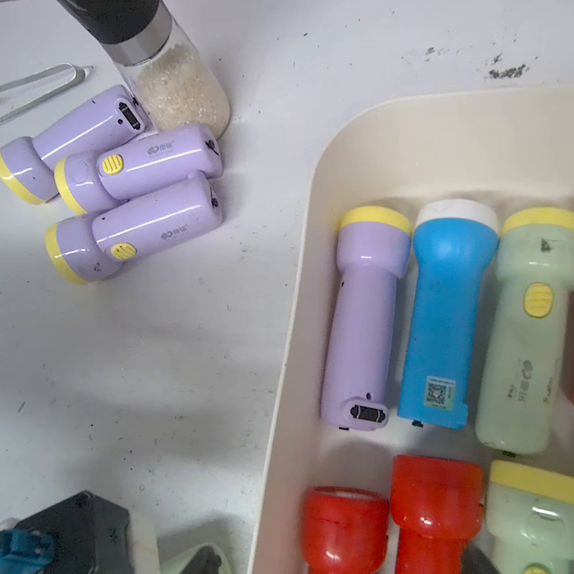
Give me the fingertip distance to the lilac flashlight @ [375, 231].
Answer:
6.9 inches
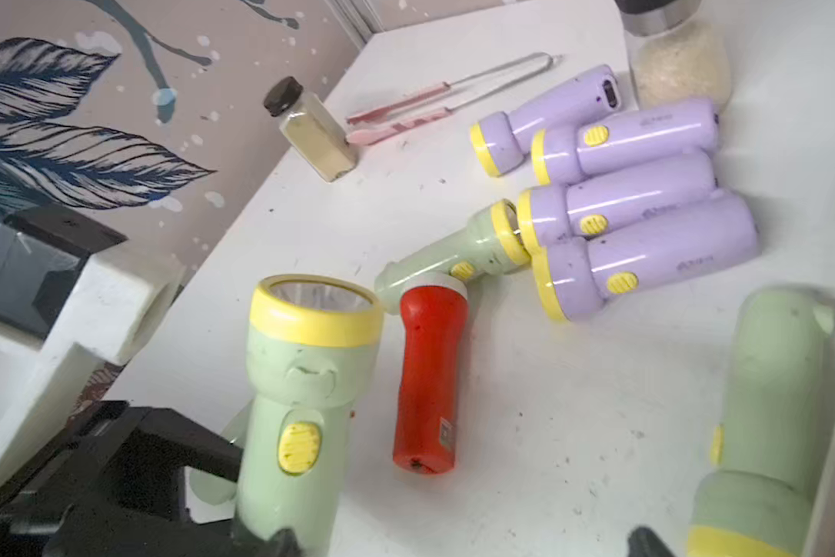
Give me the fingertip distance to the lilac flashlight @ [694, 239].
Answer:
9.2 inches
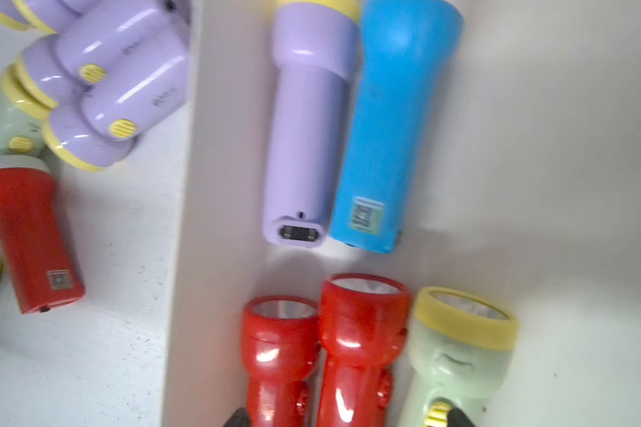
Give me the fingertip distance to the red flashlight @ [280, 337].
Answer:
2.8 inches
